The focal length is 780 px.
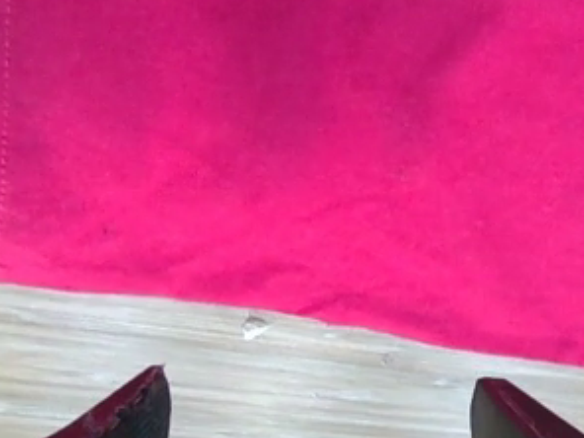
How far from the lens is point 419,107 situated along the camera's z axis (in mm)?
185

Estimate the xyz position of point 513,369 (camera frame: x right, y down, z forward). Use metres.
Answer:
(0.076, 0.051, 0.257)

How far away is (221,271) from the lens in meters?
0.211

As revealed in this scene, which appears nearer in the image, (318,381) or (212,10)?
(212,10)

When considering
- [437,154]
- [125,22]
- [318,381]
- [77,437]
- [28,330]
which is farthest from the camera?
[318,381]

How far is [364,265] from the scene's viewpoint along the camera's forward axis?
21.6cm

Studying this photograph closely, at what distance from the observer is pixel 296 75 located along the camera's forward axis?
17.7 centimetres

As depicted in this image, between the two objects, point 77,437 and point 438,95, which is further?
point 438,95

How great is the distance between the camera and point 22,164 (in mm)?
183

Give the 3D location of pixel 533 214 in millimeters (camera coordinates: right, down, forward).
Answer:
(66, -1, 210)

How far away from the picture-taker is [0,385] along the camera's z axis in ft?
0.757

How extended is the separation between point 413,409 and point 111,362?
0.104m

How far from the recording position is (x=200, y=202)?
196 mm

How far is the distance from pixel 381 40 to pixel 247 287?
7.9 centimetres

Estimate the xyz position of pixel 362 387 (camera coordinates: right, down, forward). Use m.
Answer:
(0.023, 0.056, 0.253)

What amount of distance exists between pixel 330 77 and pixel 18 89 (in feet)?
0.220

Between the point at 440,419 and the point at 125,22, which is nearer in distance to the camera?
the point at 125,22

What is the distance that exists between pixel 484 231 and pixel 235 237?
68 millimetres

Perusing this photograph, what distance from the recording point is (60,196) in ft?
0.623

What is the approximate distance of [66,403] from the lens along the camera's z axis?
0.787 ft

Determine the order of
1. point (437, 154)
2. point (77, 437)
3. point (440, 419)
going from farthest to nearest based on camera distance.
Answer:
point (440, 419), point (437, 154), point (77, 437)

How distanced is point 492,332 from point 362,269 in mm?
55
